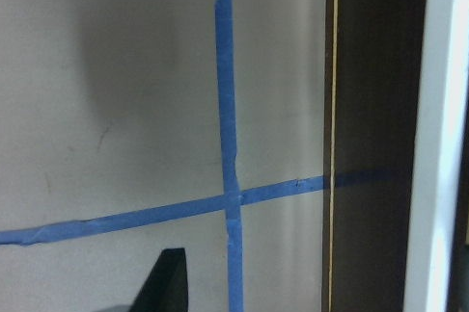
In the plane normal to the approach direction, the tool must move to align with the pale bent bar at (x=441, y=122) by 3.4 centimeters right and 5.3 centimeters up.
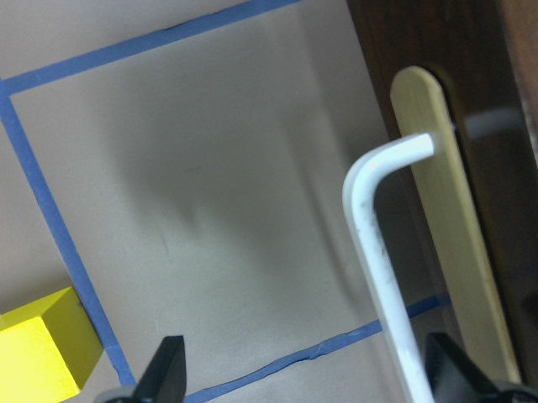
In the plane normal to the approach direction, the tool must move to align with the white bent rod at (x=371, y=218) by 2.5 centimeters right and 5.3 centimeters up.
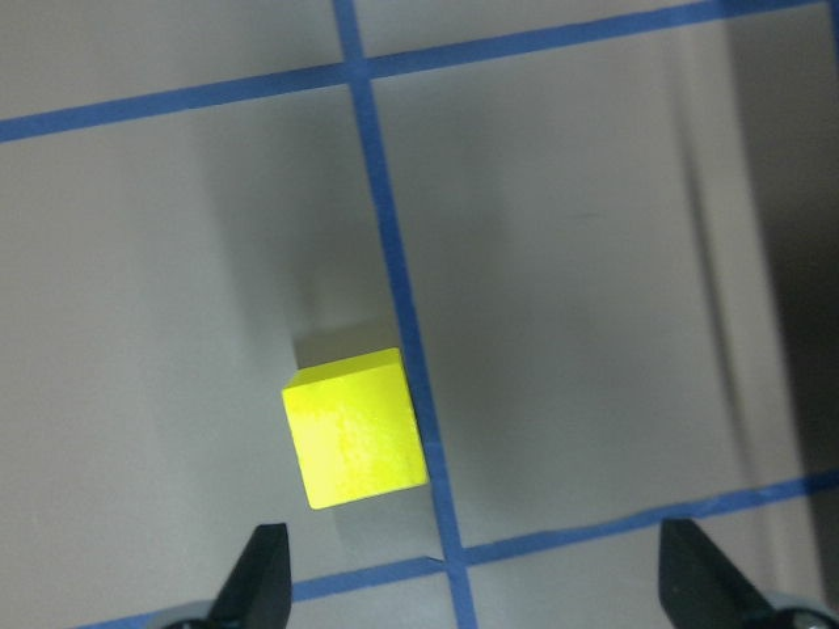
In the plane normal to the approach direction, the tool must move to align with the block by 4.1 centimeters left and 0.2 centimeters up.
